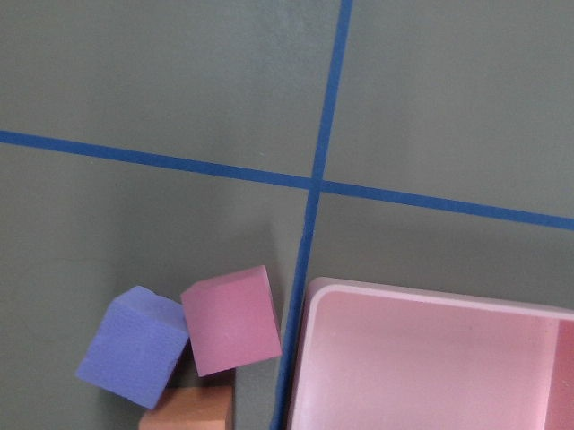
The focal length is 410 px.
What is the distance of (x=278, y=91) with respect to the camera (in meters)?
0.35

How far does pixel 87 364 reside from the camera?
28.6 centimetres

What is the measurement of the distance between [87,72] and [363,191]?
9.94 inches

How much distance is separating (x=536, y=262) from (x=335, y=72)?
24.2 cm

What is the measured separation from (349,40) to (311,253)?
7.31 inches

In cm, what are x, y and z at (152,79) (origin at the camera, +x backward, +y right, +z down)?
(-34.7, -11.3, -11.3)

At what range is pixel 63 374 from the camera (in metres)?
0.34

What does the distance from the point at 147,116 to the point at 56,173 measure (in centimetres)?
8.8

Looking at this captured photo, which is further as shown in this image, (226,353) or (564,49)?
(564,49)

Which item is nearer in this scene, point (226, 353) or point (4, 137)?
point (226, 353)

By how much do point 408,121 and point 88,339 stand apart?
0.33 metres

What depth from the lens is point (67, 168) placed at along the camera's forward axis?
0.34 meters

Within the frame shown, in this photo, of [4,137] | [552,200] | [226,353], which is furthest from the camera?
[552,200]

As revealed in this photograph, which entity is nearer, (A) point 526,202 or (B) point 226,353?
(B) point 226,353

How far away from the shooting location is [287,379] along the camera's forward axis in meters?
0.35

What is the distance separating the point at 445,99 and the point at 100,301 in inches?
13.35

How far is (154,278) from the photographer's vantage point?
0.35 meters

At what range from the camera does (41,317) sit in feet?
1.12

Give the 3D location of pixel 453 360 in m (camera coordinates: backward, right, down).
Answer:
(-0.355, 0.143, 0.127)

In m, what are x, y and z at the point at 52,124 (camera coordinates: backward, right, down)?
(-0.343, -0.195, -0.074)

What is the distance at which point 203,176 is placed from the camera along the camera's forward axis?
1.143ft

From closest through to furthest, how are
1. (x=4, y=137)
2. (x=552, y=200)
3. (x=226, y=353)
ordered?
(x=226, y=353)
(x=4, y=137)
(x=552, y=200)

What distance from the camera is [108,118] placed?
34.5 centimetres
